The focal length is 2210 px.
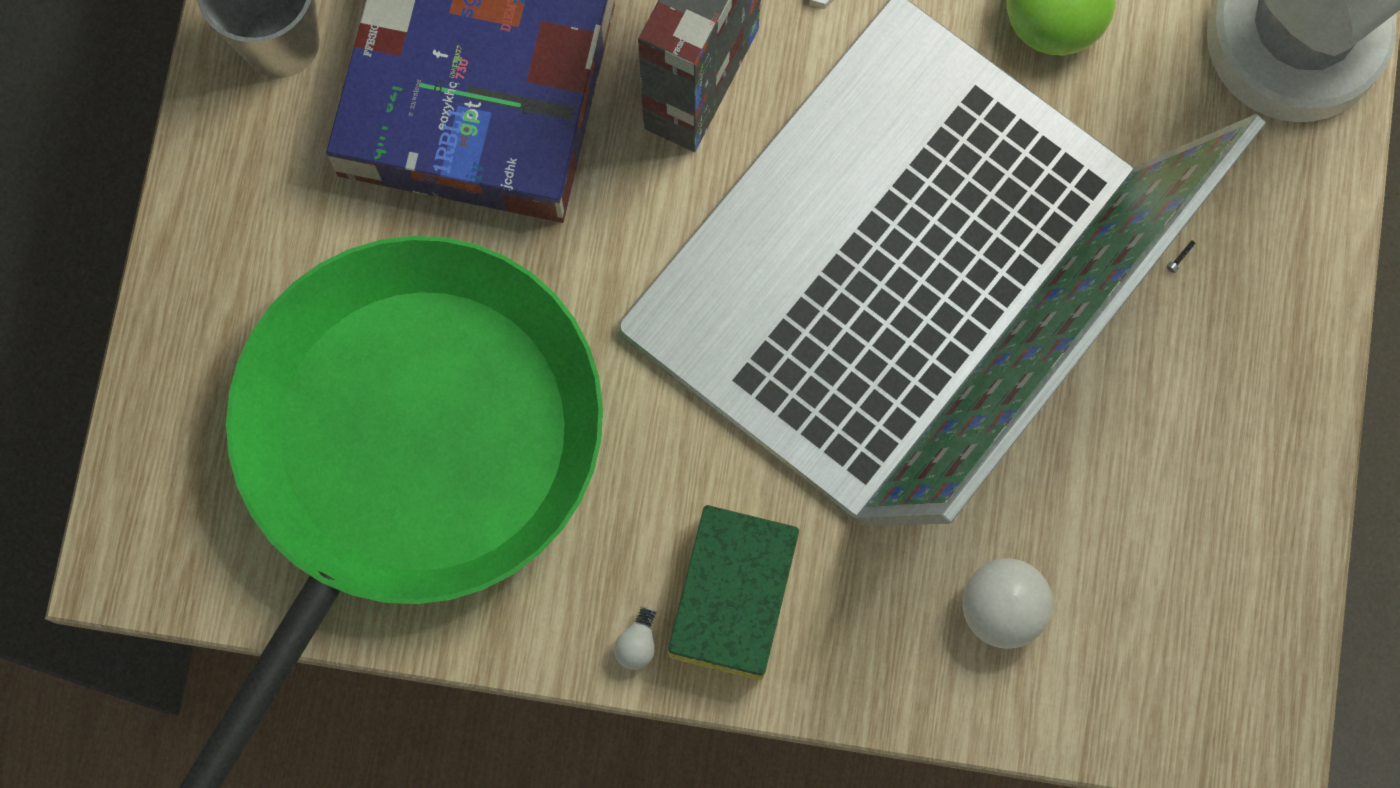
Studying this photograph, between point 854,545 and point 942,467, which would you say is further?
point 854,545

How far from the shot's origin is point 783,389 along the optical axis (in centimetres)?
144.5

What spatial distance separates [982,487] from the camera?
4.735ft

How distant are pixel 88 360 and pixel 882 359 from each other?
73.8cm

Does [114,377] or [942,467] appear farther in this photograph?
[114,377]

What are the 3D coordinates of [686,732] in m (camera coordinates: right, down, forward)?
(-0.014, 0.357, 2.330)

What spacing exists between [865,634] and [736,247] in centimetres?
26.9

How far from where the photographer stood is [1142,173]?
56.72 inches

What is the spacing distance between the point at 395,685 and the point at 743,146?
103.2cm

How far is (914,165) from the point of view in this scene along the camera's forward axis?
1.478 m

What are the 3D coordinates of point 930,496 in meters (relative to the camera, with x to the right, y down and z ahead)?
(0.135, 0.060, 1.293)

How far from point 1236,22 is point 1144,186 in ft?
0.509

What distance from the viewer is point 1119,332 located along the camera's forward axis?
1.466 m

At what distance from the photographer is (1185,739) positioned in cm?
140.8

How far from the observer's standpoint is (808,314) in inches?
57.29

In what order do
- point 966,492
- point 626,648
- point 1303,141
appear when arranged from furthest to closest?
point 1303,141
point 626,648
point 966,492

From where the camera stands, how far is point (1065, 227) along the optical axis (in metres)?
1.469
